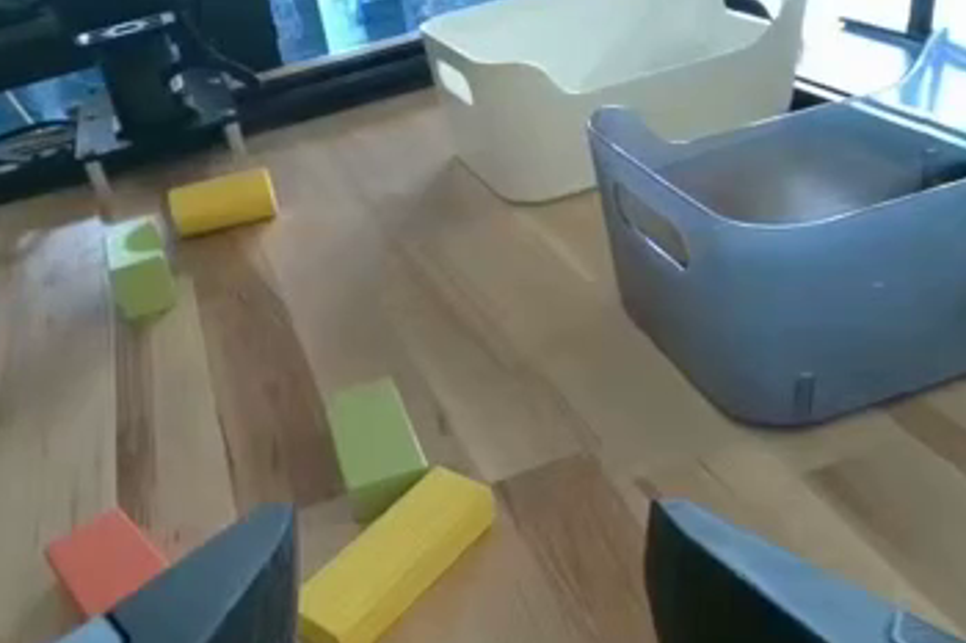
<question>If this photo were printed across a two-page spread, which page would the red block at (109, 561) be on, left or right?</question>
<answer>Left</answer>
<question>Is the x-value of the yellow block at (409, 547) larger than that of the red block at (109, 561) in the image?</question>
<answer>Yes</answer>
